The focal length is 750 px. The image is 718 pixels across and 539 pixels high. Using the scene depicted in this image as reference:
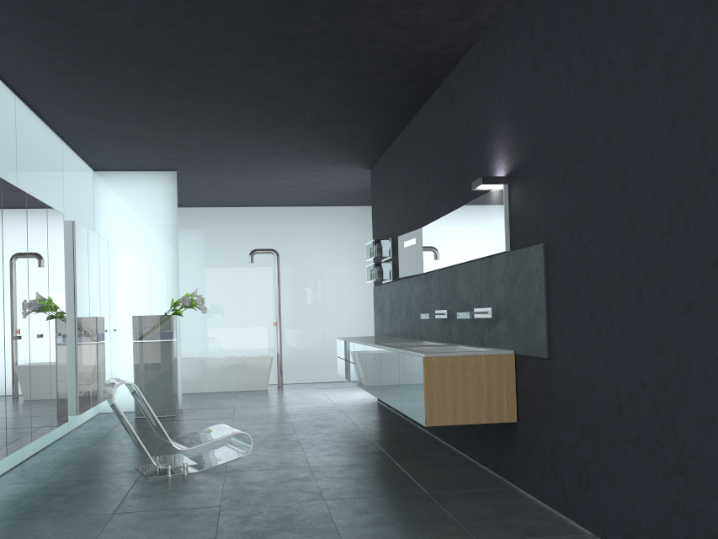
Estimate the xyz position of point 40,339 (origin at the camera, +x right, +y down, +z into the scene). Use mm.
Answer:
(-2969, 656, 6916)

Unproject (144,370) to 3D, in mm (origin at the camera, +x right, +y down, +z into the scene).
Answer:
(-3139, 1471, 10834)

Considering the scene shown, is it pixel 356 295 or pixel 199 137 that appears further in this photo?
pixel 356 295

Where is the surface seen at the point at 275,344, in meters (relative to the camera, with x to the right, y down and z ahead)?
(-1.76, 1.60, 15.72)

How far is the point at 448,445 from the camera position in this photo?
7775mm

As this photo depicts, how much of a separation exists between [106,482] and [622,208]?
15.9ft

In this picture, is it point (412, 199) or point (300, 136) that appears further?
point (300, 136)

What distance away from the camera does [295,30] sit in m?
6.32

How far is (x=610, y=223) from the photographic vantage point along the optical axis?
430 cm

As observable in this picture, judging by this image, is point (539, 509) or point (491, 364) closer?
point (539, 509)

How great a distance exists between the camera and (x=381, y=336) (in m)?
10.9

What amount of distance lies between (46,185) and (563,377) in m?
6.62

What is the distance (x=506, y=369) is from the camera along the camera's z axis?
19.0 ft

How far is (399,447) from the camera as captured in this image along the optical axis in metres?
7.75

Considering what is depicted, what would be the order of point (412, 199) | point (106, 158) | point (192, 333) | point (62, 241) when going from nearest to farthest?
1. point (62, 241)
2. point (412, 199)
3. point (106, 158)
4. point (192, 333)

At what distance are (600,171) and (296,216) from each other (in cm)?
1189

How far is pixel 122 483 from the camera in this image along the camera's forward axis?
6358mm

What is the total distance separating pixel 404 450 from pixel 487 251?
2.44 m

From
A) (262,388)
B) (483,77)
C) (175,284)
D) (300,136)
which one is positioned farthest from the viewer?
(262,388)

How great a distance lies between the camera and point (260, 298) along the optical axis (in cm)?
1574

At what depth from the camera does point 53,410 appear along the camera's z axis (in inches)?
286

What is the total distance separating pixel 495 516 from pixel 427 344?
3336 mm

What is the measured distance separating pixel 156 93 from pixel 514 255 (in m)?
4.30
